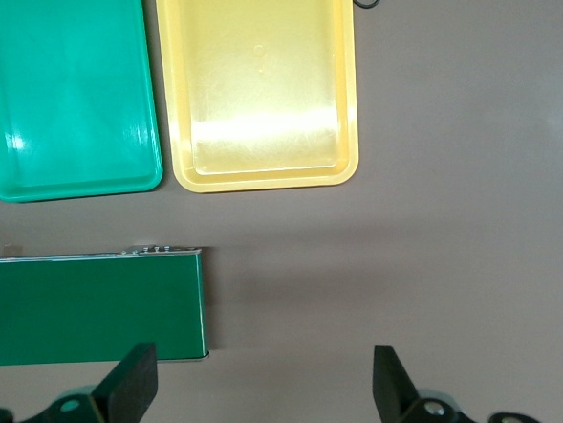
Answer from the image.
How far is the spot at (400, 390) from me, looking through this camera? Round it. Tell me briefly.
That's 0.11 m.
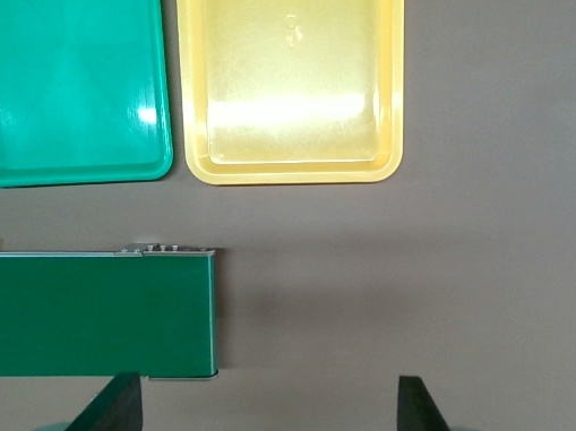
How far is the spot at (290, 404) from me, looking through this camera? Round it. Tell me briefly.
That's 0.60 m.
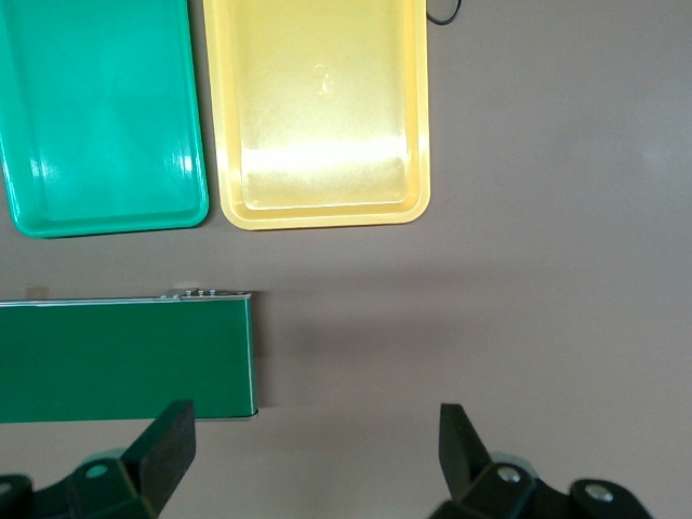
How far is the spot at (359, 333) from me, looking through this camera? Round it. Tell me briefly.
That's 0.58 m.
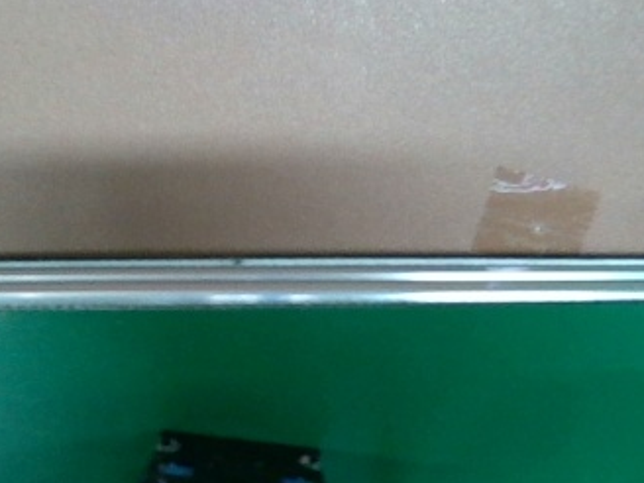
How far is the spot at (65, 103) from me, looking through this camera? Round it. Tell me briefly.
That's 0.20 m.
